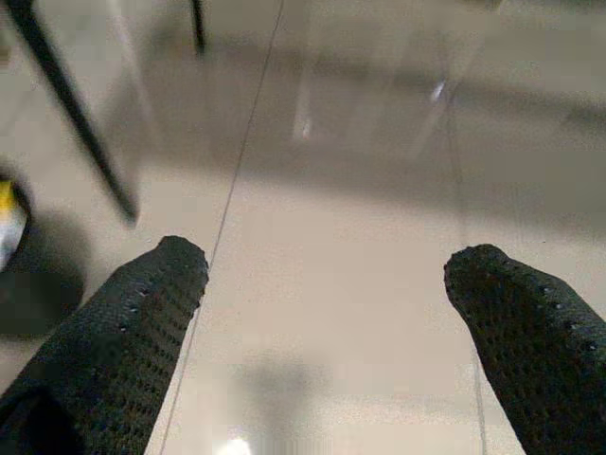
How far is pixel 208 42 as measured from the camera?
1.006m

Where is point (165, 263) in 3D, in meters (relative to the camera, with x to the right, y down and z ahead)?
(-0.029, 0.008, 0.082)

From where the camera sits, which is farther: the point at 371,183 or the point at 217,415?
the point at 371,183

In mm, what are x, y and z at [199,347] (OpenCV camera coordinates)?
(-172, 211, 665)

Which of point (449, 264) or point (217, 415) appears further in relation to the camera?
point (217, 415)

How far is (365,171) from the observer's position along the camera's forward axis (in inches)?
34.18

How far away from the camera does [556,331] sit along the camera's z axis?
0.215 ft

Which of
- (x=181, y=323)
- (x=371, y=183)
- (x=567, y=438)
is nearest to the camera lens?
(x=567, y=438)

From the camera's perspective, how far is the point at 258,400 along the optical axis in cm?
63.6

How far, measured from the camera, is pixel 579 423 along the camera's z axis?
0.061 m

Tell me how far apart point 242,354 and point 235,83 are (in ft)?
2.084

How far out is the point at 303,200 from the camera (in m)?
0.823

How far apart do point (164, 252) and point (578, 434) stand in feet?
0.276

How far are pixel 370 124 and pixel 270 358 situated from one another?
1.901 feet

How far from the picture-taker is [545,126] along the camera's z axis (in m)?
0.966

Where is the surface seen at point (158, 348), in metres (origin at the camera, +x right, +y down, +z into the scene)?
(-0.027, 0.024, 0.075)

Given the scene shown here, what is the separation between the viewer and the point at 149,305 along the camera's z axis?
0.071 metres

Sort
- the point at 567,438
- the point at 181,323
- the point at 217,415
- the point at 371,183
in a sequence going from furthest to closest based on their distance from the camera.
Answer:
the point at 371,183, the point at 217,415, the point at 181,323, the point at 567,438

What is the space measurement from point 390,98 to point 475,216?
360 millimetres

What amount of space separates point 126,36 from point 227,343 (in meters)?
0.815

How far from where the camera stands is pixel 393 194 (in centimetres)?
84.7

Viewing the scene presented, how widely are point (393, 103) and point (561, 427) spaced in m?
0.971
